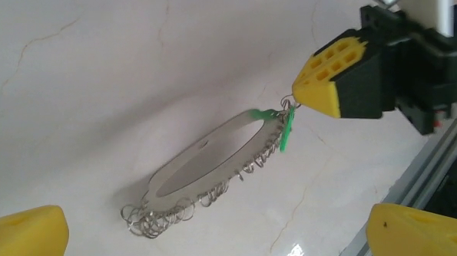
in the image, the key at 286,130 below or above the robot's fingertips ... above
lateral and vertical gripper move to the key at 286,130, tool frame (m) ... right: 0.07 / down: 0.08
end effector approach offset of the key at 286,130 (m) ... 0.20
